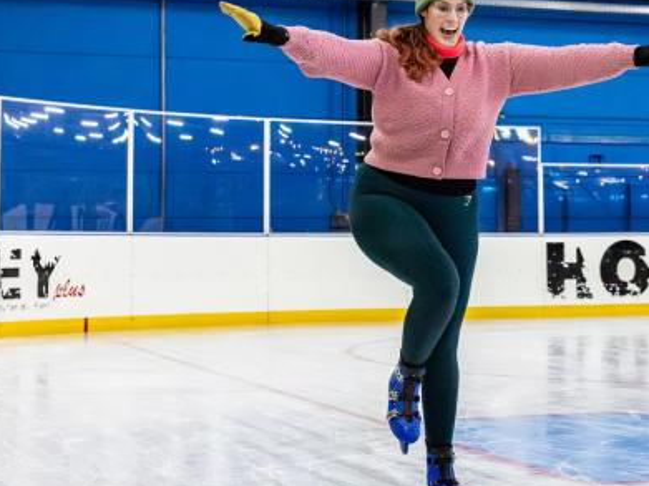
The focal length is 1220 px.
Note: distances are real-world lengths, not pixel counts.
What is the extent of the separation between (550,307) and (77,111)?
7.12 meters

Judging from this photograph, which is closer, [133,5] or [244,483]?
[244,483]

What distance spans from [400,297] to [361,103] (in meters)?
3.89

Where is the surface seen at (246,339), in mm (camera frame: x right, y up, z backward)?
(-804, -992, -12570)

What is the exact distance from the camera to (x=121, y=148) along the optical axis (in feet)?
46.6

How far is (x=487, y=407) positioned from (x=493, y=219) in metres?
9.99

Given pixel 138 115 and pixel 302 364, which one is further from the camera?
pixel 138 115

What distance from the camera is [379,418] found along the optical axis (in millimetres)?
6318

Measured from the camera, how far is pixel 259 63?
18647mm

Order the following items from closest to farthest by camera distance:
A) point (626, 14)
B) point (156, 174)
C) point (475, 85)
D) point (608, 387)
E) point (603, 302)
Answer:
point (475, 85) → point (608, 387) → point (156, 174) → point (603, 302) → point (626, 14)

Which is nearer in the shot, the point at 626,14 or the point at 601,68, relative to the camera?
the point at 601,68

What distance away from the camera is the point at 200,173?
14.7 m

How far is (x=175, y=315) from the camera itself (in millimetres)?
14795

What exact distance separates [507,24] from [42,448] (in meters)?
15.8

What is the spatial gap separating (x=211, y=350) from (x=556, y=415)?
516cm

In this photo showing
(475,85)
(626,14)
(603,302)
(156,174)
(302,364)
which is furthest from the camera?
(626,14)

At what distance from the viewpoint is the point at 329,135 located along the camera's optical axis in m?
15.5

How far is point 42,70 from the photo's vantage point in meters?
17.6

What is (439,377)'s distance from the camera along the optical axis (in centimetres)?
387

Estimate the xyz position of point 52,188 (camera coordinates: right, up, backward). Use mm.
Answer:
(-3059, 616, -13656)

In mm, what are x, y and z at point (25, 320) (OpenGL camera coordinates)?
(-3298, -861, -13440)

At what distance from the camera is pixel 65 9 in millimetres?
17754

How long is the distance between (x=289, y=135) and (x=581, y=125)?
6695mm
